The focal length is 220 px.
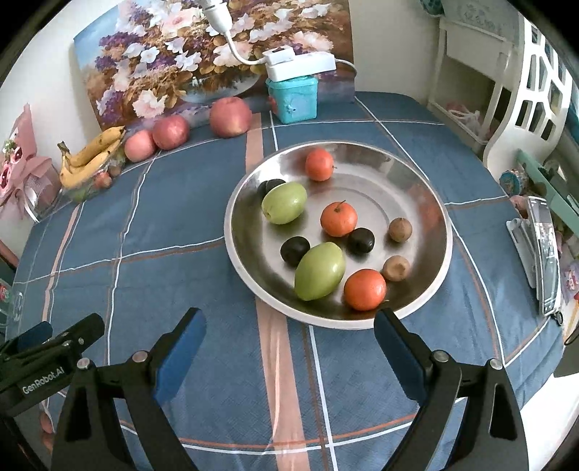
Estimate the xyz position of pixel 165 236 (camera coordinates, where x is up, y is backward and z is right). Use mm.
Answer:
(16, -246, -153)

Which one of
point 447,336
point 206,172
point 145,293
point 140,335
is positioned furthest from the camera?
point 206,172

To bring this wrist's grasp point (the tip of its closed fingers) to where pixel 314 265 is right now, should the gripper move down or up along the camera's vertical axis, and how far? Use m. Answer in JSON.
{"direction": "up", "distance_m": 0.023}

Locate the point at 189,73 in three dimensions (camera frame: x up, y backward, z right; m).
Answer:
(0.340, -0.299, -0.192)

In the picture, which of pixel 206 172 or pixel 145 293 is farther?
pixel 206 172

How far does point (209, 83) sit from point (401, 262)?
1.463 feet

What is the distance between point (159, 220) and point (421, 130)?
0.474 meters

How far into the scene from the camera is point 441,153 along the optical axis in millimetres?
288

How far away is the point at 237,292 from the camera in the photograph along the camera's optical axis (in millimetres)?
202

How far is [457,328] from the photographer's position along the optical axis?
0.158 m

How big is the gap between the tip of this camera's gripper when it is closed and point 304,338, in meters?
0.061

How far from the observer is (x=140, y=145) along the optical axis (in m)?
0.327

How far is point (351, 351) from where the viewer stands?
0.165 m

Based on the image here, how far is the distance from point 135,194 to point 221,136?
0.583 feet

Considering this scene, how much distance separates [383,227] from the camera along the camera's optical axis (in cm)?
22.4

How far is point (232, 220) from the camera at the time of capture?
8.23 inches

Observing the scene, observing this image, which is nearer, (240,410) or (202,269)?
(240,410)

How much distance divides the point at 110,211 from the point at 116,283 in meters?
0.160

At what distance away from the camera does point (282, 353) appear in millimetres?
170

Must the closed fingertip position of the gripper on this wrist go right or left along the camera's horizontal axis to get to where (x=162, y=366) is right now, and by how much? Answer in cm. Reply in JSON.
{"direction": "left", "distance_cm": 4.6}

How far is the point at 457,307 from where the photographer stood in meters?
0.168

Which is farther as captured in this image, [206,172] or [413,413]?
[206,172]

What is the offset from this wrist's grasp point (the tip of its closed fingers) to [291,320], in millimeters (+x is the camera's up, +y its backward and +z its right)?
(-25, -55, 1)

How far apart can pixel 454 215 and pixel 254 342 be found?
10.71 inches

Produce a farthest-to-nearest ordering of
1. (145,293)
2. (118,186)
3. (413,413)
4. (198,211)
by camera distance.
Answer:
(118,186), (198,211), (145,293), (413,413)

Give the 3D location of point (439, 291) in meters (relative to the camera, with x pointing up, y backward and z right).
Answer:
(-0.042, -0.179, 0.149)

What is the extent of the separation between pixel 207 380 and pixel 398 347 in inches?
6.35
